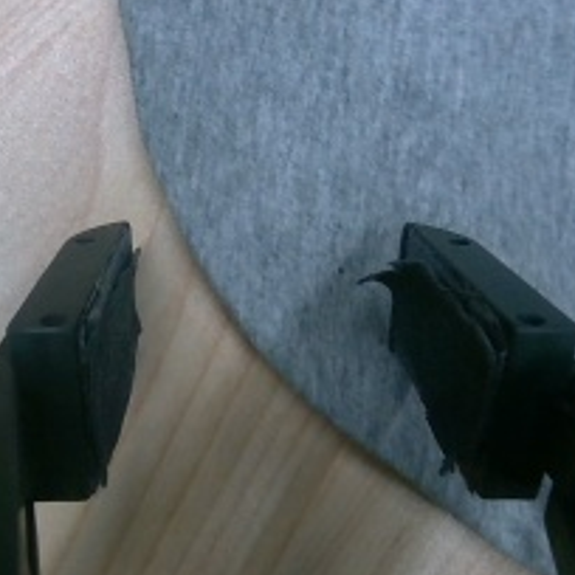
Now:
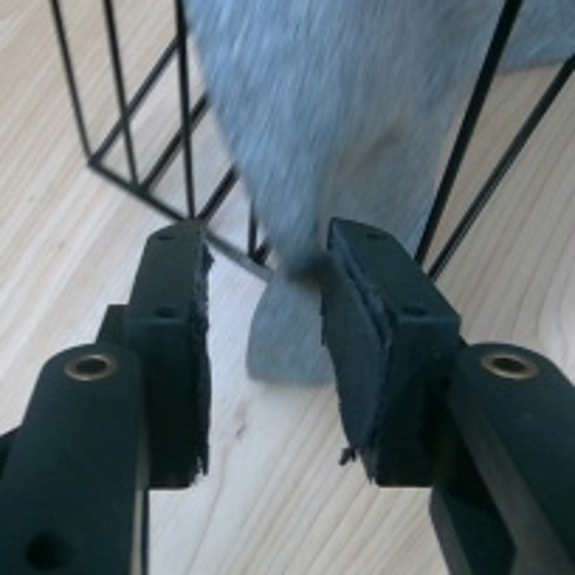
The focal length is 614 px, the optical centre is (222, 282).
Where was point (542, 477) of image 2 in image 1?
on the gripper
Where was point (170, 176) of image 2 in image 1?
out of view
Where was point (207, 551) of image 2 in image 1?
out of view
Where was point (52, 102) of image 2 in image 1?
out of view
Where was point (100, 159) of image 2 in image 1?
out of view
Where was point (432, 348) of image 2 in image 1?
on the gripper
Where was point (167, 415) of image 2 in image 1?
on the gripper
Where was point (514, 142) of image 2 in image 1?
out of view
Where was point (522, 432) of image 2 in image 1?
on the gripper
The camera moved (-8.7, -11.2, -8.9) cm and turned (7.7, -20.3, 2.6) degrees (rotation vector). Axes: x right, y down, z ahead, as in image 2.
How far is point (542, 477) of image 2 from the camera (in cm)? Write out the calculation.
In image 1: it moves with the camera, so can't triangulate
Depth by eye ≈ 5.8 cm
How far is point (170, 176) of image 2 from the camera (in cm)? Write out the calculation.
In image 1: out of view, so can't triangulate
Depth by eye ≈ 27.9 cm
